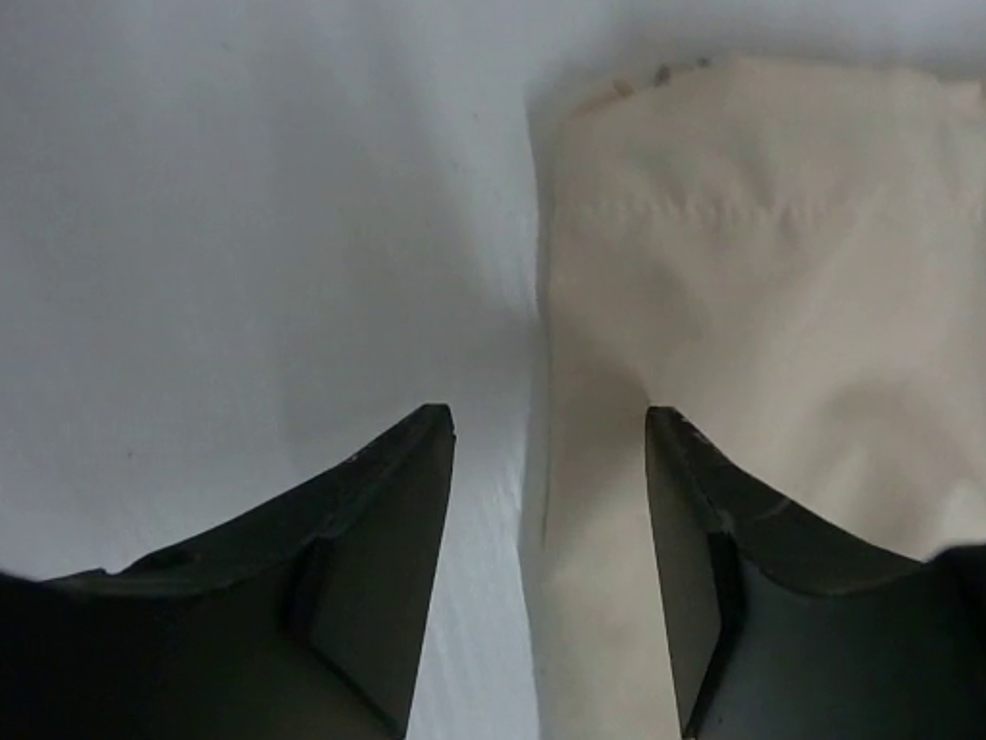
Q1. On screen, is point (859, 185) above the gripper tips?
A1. yes

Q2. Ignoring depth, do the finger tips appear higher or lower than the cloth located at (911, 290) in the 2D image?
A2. lower

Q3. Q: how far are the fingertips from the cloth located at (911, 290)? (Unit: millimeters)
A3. approximately 92 mm

